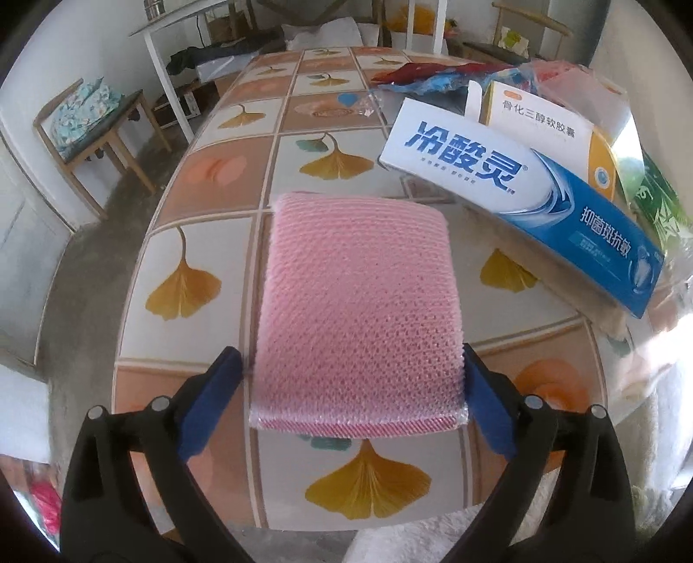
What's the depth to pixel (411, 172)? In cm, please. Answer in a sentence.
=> The range from the camera to pixel (411, 172) is 14.0cm.
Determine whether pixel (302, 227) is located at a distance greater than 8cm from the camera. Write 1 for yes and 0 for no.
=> 1
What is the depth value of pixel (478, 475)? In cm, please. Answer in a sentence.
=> From the viewpoint of this photo, pixel (478, 475) is 8.5cm away.
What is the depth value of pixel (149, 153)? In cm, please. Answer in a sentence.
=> Relative to the camera, pixel (149, 153) sits at a depth of 110.7cm.
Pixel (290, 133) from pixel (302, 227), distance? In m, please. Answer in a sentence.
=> The estimated distance from pixel (302, 227) to pixel (290, 133) is 0.149m.
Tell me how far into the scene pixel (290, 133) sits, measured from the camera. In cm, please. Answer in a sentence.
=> Seen from the camera, pixel (290, 133) lies at a depth of 20.9cm.
